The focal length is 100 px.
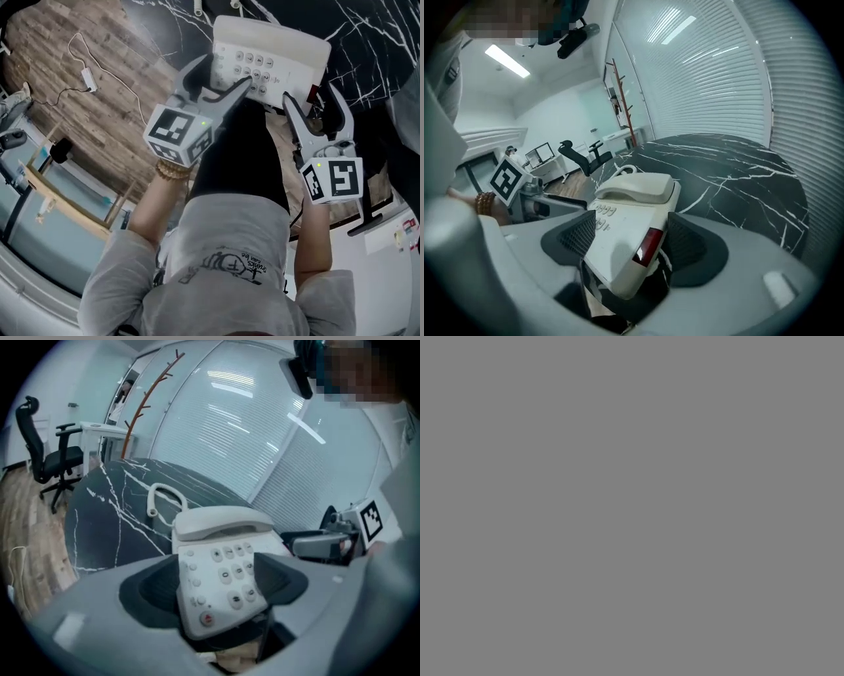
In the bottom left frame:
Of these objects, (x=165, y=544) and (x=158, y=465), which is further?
(x=158, y=465)

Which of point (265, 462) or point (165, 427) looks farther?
point (165, 427)

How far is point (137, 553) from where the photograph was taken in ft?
0.348

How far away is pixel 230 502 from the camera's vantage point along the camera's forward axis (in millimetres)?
509

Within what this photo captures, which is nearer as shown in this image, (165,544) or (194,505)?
(165,544)

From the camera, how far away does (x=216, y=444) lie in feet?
2.333

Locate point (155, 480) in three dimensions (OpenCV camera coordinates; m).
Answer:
(-0.189, -0.091, 0.302)

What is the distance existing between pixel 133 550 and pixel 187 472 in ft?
1.770

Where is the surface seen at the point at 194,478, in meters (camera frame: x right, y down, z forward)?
(-0.101, -0.163, 0.542)

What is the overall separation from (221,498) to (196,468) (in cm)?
46.7

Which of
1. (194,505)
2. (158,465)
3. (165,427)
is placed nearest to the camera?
(194,505)

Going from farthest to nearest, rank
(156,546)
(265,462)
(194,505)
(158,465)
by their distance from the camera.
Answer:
(265,462) → (158,465) → (194,505) → (156,546)

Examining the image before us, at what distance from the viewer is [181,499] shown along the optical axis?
10.48 inches

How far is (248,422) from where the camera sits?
592 mm

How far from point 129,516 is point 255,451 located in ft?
2.675

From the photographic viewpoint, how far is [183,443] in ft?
2.540

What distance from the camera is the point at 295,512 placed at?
27.47 inches

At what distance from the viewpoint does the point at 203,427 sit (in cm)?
68.8

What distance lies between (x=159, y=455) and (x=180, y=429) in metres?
0.340

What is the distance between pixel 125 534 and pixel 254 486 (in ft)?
2.598

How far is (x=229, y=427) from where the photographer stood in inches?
25.25

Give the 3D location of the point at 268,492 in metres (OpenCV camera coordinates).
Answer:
(0.452, -0.115, 0.721)

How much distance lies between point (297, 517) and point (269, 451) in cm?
60.3
